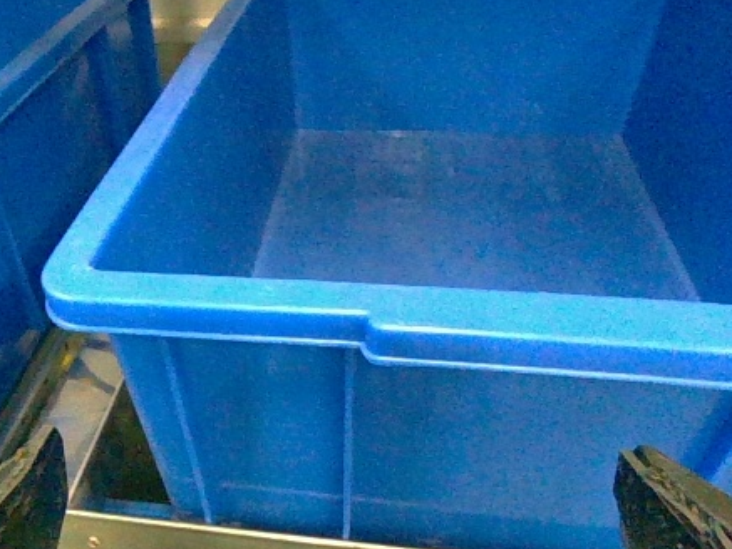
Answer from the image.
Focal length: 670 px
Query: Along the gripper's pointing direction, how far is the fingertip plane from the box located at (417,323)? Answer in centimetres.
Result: 9.6 centimetres.
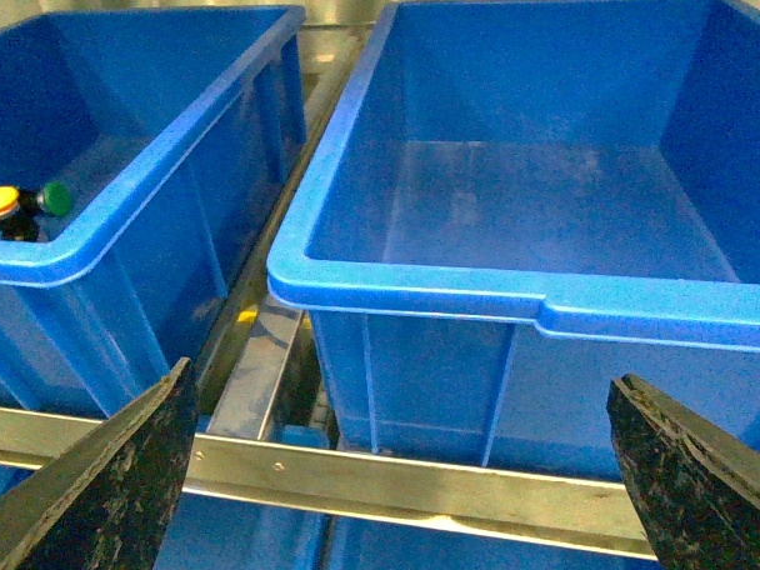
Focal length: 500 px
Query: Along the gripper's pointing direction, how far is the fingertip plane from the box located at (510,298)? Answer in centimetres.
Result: 8.9 centimetres.
